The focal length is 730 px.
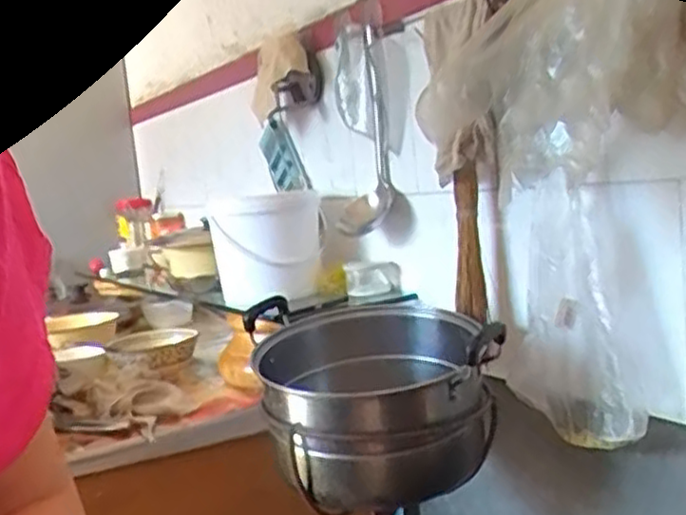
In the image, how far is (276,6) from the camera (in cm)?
172.4

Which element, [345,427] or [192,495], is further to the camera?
[192,495]

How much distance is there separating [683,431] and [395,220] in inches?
25.16

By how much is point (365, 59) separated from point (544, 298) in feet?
2.119

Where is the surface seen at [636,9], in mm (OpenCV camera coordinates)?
(309, -262, 774)

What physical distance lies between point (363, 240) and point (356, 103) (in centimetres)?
27.3

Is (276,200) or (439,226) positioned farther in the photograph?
(276,200)

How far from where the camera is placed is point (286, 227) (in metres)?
1.449

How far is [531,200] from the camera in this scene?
941 millimetres

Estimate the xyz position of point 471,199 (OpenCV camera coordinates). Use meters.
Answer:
(0.195, -0.089, 1.112)

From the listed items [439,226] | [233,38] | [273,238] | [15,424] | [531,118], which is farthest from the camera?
[233,38]

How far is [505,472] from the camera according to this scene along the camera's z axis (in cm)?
121.4

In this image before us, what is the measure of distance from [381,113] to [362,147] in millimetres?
94

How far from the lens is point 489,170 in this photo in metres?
1.084

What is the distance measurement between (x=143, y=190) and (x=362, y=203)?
155.4 centimetres

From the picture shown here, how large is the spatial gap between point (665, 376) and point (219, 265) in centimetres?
86.9

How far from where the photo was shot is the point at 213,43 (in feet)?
6.889

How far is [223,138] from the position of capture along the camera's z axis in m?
2.077

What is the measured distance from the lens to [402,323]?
1101 mm

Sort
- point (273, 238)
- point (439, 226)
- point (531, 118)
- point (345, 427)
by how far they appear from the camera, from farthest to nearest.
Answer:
1. point (273, 238)
2. point (439, 226)
3. point (345, 427)
4. point (531, 118)

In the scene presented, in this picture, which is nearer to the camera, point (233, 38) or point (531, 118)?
point (531, 118)

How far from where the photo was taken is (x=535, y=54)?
0.815 metres

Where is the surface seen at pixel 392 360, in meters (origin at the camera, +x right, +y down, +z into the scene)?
(0.074, 0.153, 1.090)
